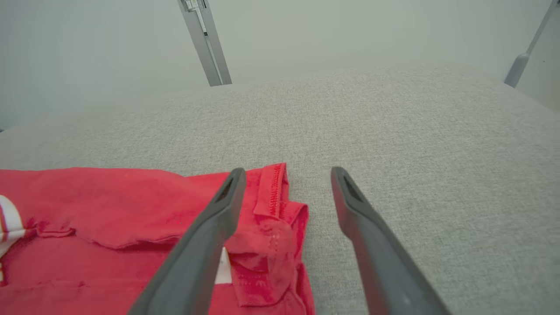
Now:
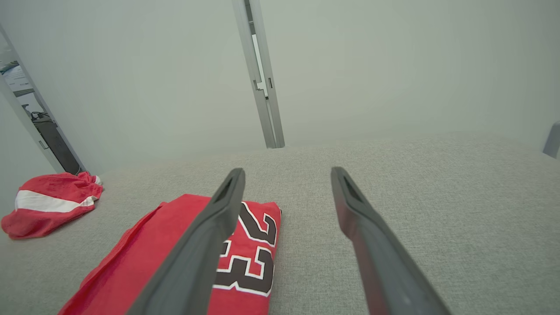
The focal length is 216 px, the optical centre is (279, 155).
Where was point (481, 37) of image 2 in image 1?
out of view
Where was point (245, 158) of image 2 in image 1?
[164, 100]
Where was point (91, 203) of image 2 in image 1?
out of view
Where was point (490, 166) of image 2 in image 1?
[449, 99]
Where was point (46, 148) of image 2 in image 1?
out of view
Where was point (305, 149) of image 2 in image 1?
[240, 86]
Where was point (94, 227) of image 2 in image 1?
out of view
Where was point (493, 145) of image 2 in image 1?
[455, 75]
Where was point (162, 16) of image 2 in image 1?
out of view
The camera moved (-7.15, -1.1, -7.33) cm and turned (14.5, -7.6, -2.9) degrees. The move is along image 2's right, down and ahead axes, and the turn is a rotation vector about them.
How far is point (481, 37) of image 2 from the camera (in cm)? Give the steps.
Same point in image 1: out of view, so can't triangulate
Estimated depth ≈ 60.0 cm
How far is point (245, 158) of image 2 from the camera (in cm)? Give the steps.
Same point in image 1: (164, 100)
Lens distortion: small
Without the rotation = (164, 100) rotated by (-14.5, 7.6, 2.9) degrees = (203, 153)
Disparity in x = 203 - 245 = -42 px
Pixels from centre = 203 - 279 = -76 px
Depth = (focal length * move right - pixels from centre * move ahead) / disparity = (216 * (-7.15) - (-76) * (-7.33)) / (-42) = (-1544.4 - 557.08) / (-42) = -2101.48 / (-42) = 50.0 cm
